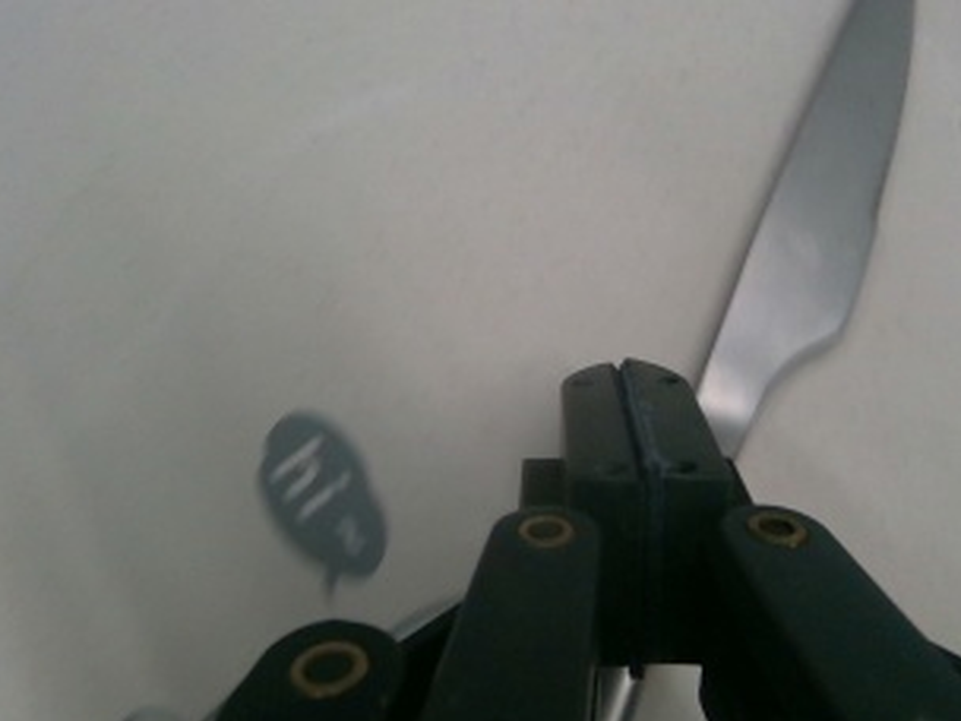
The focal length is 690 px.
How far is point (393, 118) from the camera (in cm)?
13.9
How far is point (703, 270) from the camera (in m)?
0.129
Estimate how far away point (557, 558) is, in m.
0.067
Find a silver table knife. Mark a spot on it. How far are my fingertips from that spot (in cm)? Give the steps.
Where the fingertips would meet: pixel (609, 419), depth ≈ 11.2 cm
Silver table knife: pixel (814, 238), depth ≈ 13.1 cm
Ahead = object depth - fingertip depth = 13.1 - 11.2 = 1.9 cm
Right of the fingertips ≈ 4.0 cm
Down from the fingertips ≈ -3.3 cm
Distance = √(ahead² + right² + down²) = √(1.9² + 4.0² + (-3.3)²) = 5.5 cm
